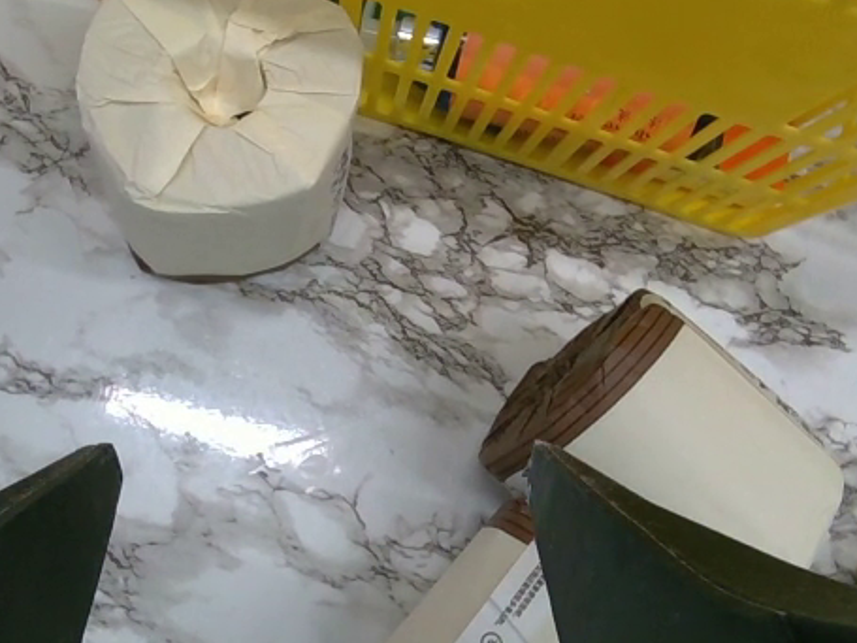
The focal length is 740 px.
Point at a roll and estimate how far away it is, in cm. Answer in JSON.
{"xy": [219, 76], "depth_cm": 29.3}
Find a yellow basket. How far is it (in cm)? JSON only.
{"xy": [750, 91], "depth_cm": 28.7}
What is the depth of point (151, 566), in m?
0.356
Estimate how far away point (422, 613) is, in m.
0.308
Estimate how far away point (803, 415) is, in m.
0.408
